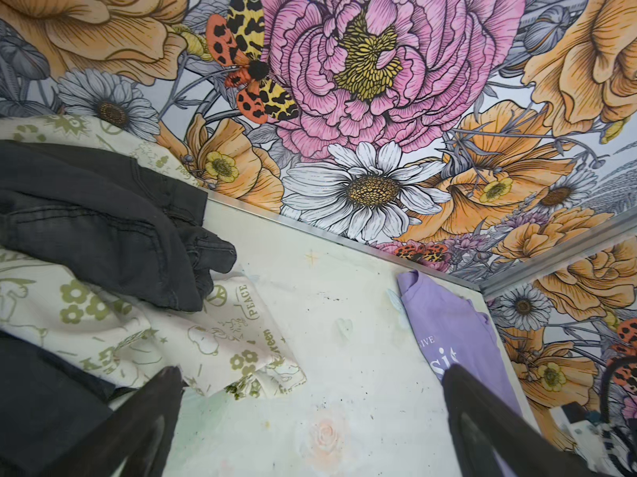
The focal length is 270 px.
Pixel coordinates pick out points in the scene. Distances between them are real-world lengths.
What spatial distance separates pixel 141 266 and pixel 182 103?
26.2cm

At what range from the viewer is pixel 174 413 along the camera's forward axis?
0.301 feet

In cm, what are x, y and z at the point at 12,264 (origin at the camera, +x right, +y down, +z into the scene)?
(-20.6, 1.6, 17.7)

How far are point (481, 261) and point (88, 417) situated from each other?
843 millimetres

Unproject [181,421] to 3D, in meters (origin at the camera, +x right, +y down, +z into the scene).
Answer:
(-0.152, 0.190, 0.301)

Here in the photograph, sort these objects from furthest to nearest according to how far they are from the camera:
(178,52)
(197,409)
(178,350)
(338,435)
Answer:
(338,435)
(178,52)
(197,409)
(178,350)

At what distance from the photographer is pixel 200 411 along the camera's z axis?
31.4 centimetres

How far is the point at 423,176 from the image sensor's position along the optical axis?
1.681ft

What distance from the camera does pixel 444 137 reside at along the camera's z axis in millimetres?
451

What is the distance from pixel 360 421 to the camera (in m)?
0.410

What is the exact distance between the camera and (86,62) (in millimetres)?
337

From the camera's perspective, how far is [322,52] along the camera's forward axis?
1.132 ft

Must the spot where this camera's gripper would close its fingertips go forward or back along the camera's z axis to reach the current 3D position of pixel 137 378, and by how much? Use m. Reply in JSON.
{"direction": "forward", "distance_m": 0.114}

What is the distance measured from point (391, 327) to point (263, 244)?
0.298 m

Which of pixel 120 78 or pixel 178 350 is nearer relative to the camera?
pixel 178 350

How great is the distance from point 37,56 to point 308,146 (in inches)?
14.58

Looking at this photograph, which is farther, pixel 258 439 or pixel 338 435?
pixel 338 435

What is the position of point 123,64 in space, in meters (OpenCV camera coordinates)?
(-0.258, -0.215, 0.342)

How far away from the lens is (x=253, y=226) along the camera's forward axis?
0.493 meters

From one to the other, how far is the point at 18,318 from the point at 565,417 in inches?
28.02

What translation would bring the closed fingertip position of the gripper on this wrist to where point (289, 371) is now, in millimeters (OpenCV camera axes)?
(-34, 105, 238)

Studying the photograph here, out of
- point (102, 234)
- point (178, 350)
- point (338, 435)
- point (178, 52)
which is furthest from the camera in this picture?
point (338, 435)

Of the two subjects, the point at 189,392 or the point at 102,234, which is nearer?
the point at 102,234

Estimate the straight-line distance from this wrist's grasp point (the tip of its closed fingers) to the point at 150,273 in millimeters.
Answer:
205

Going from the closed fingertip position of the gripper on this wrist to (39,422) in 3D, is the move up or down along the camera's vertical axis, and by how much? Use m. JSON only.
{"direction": "down", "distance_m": 0.060}

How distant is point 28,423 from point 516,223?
2.657 ft

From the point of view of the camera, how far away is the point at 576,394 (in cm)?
64.6
